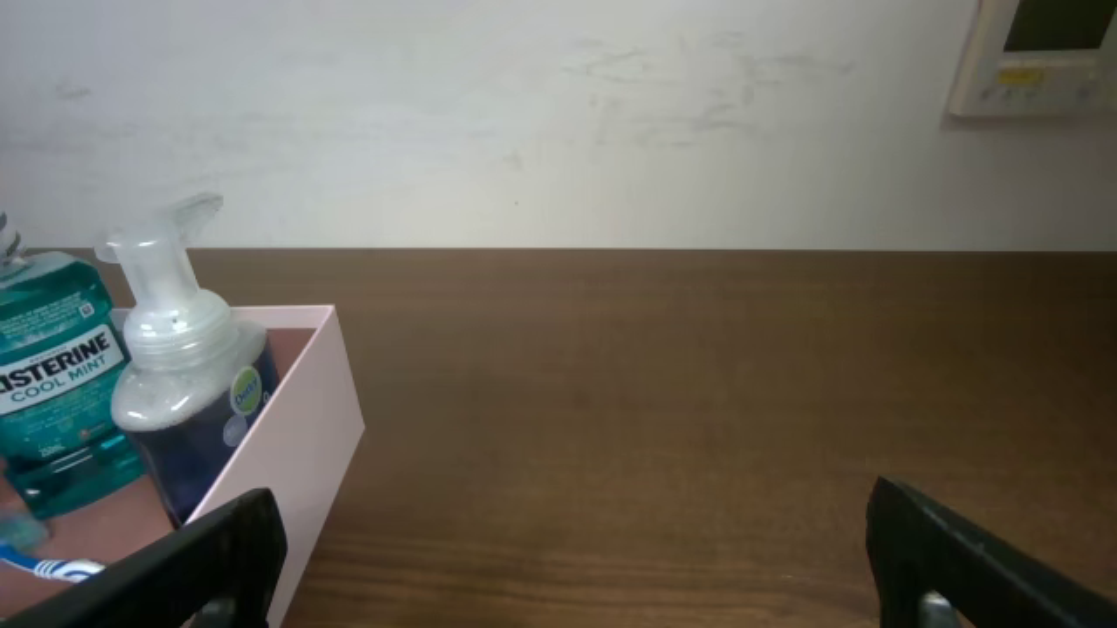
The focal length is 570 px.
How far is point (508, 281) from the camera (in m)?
0.565
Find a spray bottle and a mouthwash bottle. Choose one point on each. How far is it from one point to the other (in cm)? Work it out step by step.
Spray bottle: at (196, 386), depth ≈ 24.8 cm
Mouthwash bottle: at (72, 461), depth ≈ 31.1 cm
Offset across the image ≈ 12.0 cm
Depth offset = 31.1 − 24.8 = 6.3 cm
Straight-line distance = √(offset across the image² + depth offset²) = √(12.0² + 6.3²) = 13.6 cm
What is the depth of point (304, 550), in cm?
28.1
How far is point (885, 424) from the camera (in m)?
0.368
